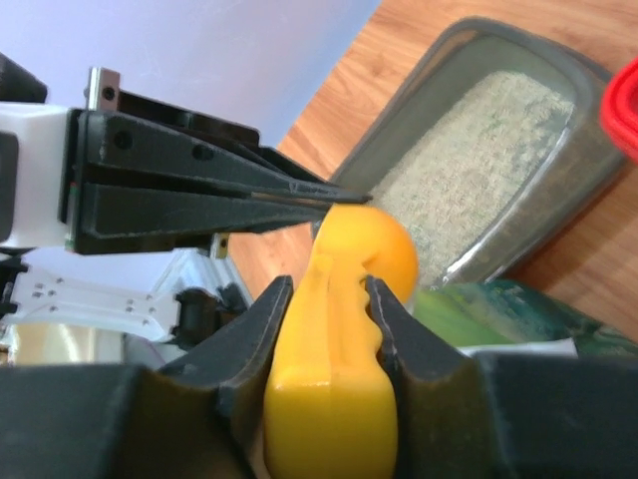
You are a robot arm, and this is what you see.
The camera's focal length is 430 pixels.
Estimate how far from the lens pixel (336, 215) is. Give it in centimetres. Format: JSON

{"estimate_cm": 18.9}

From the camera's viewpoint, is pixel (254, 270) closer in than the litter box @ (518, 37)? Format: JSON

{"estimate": false}

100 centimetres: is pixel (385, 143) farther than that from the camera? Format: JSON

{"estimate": false}

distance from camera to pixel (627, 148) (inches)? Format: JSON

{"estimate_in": 8.2}

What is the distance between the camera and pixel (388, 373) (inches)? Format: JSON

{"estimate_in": 3.1}

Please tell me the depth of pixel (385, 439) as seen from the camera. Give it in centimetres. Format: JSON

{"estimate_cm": 7.5}

